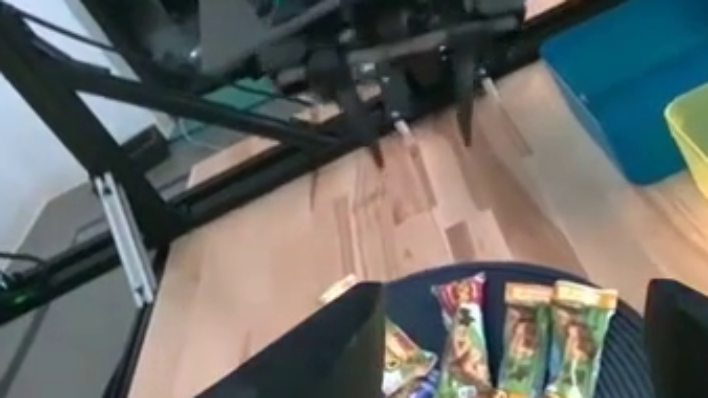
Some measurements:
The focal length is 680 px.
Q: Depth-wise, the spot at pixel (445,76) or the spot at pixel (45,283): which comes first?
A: spot at pixel (445,76)
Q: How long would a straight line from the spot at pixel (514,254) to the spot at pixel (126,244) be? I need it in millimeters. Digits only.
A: 453
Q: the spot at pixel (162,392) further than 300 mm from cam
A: yes
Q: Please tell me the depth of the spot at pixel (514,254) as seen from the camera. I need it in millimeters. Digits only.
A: 517
